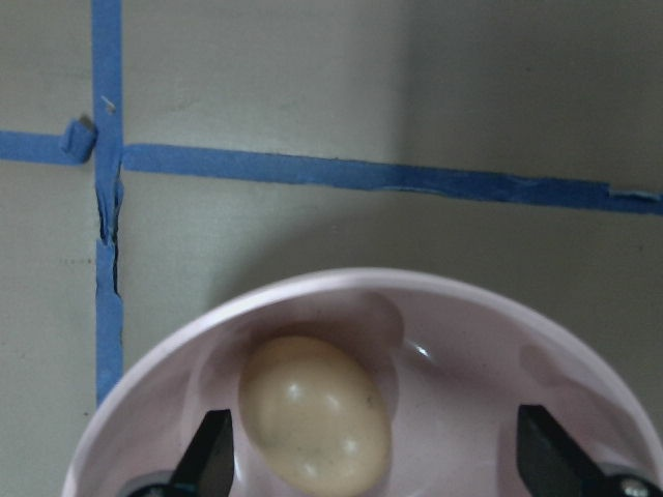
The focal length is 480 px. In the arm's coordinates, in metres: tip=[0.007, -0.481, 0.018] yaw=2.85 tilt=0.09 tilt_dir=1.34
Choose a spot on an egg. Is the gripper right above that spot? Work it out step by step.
Egg: pixel (314, 413)
Where the gripper would land: (371, 422)
Offset right in the image ~ -0.019 m
Offset up in the image ~ 0.007 m
Image right, in the arm's axes = (cos(yaw), sin(yaw)) = (cos(2.85), sin(2.85)) = (-0.958, 0.287)
Image up, in the arm's axes = (-sin(yaw), cos(yaw)) = (-0.287, -0.958)
Move = offset right * image right + offset up * image up = -0.019 * (-0.958, 0.287) + 0.007 * (-0.287, -0.958) = (0.016, -0.012) m
Target = tip + move = (0.007, -0.481) + (0.016, -0.012) = (0.023, -0.493) m
Length of the move = sqrt(0.016**2 + (-0.012)**2) = 0.02000 m
Lined up (within 0.02 m)? 0.02000 >= 0.02, so no
